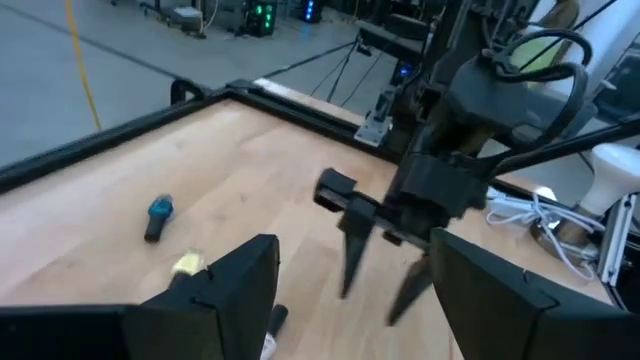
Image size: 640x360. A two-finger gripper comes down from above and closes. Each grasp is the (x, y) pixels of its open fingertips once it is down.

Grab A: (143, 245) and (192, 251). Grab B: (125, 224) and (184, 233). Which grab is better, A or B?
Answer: B

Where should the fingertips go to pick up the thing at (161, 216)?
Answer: [[136, 216], [182, 221]]

